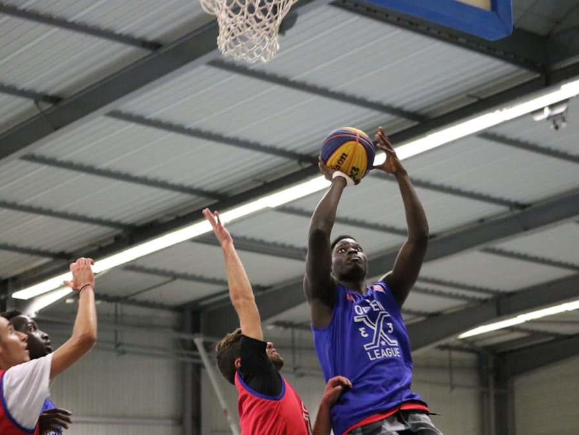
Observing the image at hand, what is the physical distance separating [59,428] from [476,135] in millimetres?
12961

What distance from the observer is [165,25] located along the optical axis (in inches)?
573

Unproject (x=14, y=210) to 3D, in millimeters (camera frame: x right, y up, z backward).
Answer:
(-5214, 136, -20214)

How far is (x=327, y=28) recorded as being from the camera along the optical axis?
1472 centimetres

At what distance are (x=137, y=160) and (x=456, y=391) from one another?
17480 mm

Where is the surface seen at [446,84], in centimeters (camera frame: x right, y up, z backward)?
(247, 209, -1676)

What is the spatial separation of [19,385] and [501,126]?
1317 centimetres

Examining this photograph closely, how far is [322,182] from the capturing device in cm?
1859

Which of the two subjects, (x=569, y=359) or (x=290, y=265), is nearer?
(x=290, y=265)

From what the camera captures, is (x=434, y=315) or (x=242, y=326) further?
(x=434, y=315)

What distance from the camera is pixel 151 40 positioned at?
14926mm

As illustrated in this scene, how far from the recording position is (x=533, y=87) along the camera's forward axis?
1657 centimetres

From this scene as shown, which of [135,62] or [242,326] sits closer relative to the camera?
[242,326]

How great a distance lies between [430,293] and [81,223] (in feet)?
33.8

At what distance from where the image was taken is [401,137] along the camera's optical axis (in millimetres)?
17746

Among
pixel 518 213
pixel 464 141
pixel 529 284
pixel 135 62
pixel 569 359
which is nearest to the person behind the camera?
pixel 135 62

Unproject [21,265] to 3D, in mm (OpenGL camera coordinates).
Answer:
(-5867, -1039, -23294)

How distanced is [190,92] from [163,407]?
12.5m

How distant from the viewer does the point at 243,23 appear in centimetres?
987

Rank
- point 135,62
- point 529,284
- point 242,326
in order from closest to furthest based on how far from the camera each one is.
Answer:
1. point 242,326
2. point 135,62
3. point 529,284

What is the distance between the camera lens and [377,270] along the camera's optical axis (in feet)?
78.7

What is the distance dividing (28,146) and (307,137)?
4635mm

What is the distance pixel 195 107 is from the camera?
1661 cm
